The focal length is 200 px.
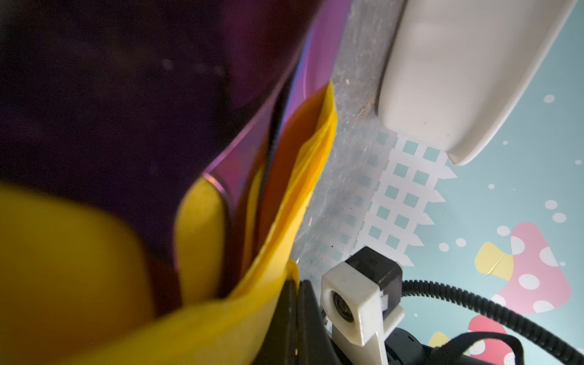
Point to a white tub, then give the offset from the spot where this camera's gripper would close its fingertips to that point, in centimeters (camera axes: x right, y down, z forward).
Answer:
[458, 79], offset (8.6, -9.8, 1.3)

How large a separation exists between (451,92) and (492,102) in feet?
0.060

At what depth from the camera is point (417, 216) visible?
0.536m

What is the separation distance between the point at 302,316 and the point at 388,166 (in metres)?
0.556

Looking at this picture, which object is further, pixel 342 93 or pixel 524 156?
pixel 524 156

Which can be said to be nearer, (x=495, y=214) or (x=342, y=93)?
(x=342, y=93)

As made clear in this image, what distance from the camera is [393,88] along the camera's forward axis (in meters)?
0.132

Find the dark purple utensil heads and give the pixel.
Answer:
(240, 79)

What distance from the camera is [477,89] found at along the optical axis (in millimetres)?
103

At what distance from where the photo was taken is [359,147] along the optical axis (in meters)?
0.156

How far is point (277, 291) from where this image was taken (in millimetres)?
76

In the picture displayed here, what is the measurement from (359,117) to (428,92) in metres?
0.041

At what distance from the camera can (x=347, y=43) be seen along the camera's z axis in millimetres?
71

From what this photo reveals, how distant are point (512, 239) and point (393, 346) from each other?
458mm

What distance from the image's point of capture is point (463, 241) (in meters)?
0.494

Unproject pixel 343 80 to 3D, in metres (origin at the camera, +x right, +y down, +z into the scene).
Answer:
(0.019, -0.036, 0.081)

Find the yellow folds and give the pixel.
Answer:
(303, 176)

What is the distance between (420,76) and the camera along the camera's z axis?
0.387 feet

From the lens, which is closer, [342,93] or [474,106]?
[342,93]

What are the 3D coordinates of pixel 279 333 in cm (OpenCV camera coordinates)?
(-0.5, 4.6, 6.4)
